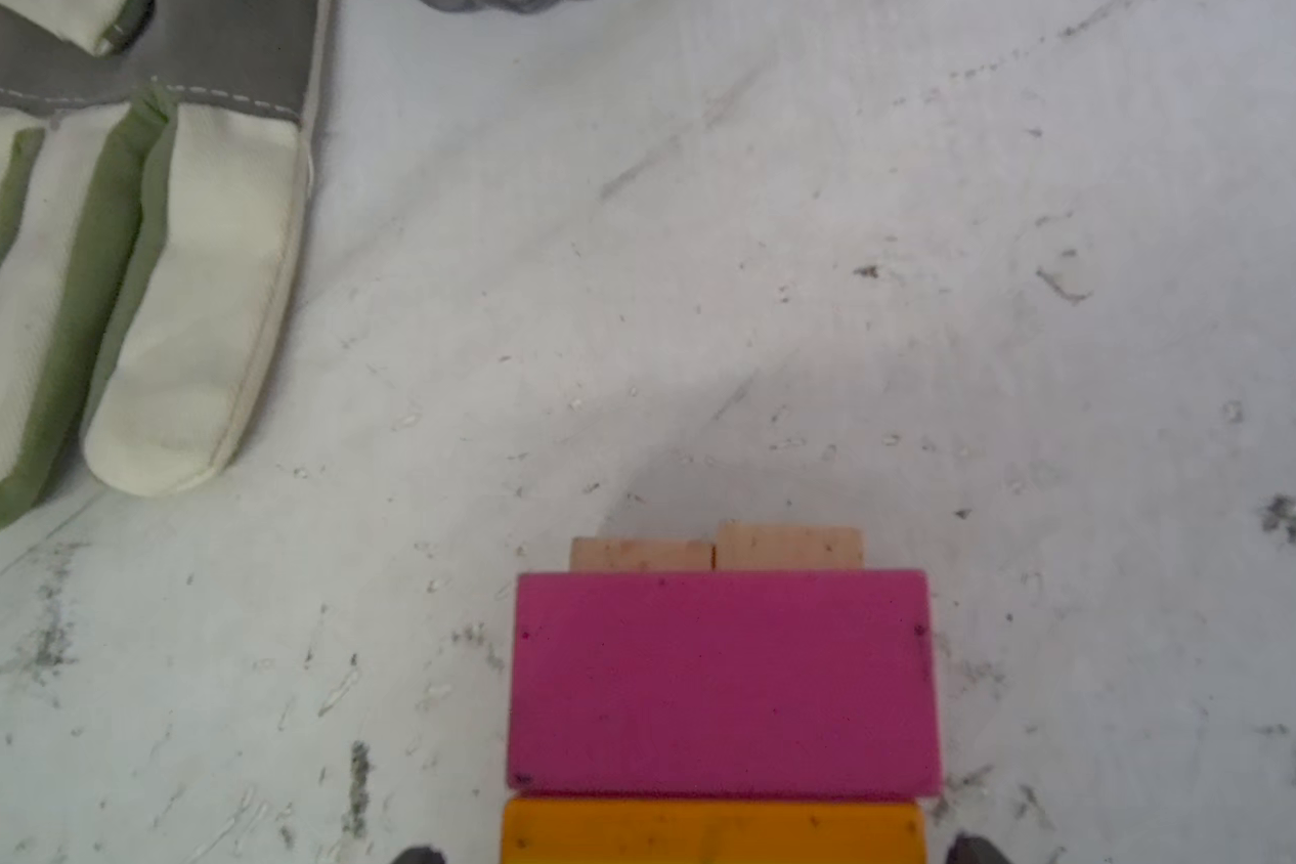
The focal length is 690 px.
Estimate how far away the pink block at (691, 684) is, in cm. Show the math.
Physical size ≈ 6.0 cm
Endpoints: (512, 684), (933, 684)
Apparent size = 933 - 512 = 421 px
Distance from the camera = focal length × physical size / apparent size = 690 × 6.0 / 421 = 9.8 cm
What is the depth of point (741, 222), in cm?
14.5
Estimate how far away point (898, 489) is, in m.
0.130
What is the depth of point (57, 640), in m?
0.139
